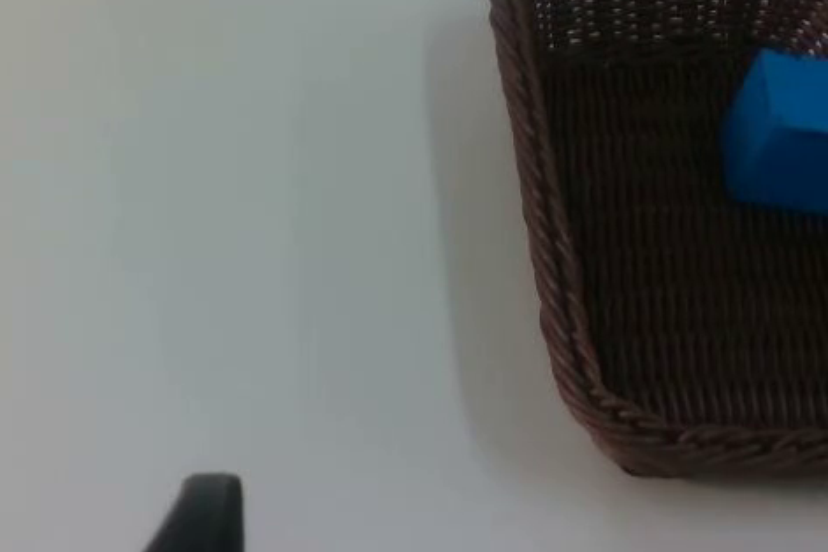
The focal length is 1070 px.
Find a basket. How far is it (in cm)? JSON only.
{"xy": [531, 196], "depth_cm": 43.8}
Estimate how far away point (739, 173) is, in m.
0.494
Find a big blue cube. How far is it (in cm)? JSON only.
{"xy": [779, 134], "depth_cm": 46.6}
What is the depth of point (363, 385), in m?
0.458
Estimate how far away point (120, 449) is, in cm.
44.1
